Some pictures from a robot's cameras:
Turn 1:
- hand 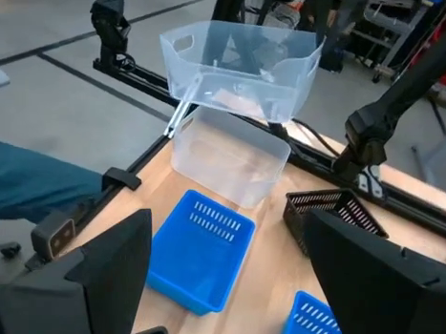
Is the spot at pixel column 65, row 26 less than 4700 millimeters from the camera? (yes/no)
Yes.
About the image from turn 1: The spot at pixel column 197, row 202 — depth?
458 millimeters.
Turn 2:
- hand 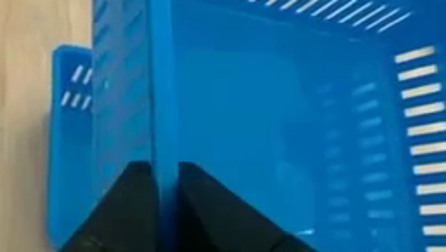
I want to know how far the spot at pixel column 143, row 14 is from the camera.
119 millimeters.
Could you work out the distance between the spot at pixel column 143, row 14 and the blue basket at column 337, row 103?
134 millimeters.
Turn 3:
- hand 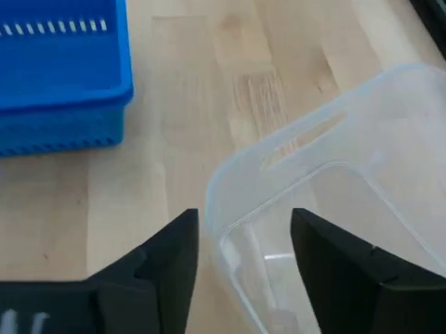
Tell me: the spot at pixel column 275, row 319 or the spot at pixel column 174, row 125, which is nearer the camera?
The spot at pixel column 275, row 319.
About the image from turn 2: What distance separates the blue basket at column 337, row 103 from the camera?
238 millimeters.
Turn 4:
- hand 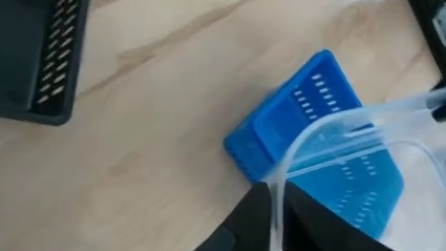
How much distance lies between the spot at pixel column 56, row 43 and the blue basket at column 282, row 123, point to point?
191 millimeters.
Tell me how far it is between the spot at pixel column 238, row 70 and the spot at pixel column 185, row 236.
144 millimeters.
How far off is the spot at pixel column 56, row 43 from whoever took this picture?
194 millimeters.
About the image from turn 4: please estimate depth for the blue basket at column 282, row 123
308 millimeters.
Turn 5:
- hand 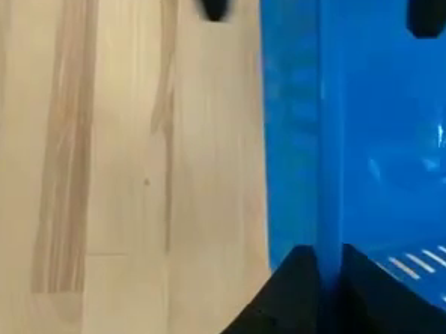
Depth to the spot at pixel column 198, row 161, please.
300 millimeters.
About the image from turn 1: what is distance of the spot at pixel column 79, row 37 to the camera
2537 millimeters.
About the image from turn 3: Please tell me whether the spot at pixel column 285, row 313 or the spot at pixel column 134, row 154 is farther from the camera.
The spot at pixel column 134, row 154.
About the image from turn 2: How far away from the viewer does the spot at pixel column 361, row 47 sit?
254 millimeters.
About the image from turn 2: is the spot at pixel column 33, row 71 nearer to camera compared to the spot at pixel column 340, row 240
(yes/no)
No.
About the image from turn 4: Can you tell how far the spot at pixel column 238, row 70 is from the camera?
296 millimeters.
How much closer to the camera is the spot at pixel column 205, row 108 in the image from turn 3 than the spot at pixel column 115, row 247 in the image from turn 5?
74 millimeters.
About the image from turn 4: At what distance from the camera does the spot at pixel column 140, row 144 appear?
234 millimeters.
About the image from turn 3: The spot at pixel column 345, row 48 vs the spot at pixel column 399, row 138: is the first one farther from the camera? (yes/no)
Yes.
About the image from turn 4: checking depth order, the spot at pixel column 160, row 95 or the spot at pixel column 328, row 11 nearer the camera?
The spot at pixel column 160, row 95.
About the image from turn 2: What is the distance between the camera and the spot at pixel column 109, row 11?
147 millimeters.
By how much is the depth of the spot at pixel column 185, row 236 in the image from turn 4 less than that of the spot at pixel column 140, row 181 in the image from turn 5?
50 millimeters.
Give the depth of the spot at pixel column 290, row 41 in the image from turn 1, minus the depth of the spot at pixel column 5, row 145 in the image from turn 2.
140 millimeters.
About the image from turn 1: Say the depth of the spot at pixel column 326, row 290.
94 millimeters.
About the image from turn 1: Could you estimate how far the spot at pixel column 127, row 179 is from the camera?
494 millimeters.
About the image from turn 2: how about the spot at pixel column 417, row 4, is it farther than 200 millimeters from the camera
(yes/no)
Yes.
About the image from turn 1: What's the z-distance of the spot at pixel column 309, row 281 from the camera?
472 millimeters.
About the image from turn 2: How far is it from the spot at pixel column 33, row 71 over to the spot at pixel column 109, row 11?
211 millimeters.
